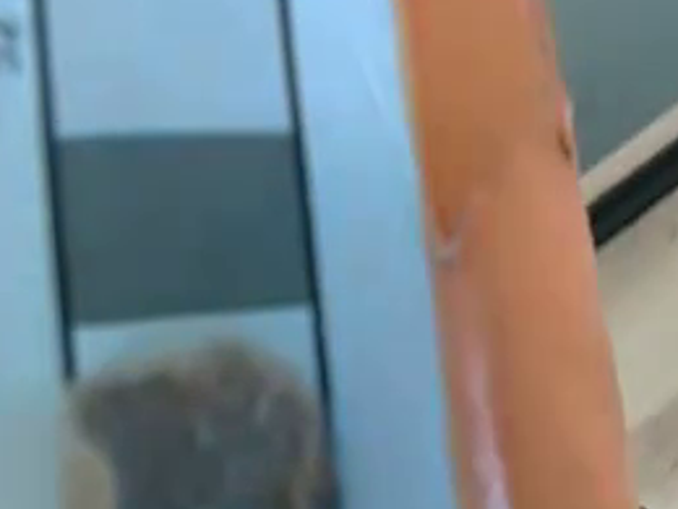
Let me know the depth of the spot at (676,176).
Depth: 52.0 centimetres.
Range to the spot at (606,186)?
Estimated at 53.3 centimetres.
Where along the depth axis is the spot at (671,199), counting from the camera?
The depth is 51.7 centimetres.
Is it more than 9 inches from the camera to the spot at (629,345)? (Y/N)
Y
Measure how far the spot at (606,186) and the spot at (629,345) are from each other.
About 11.0 centimetres apart.
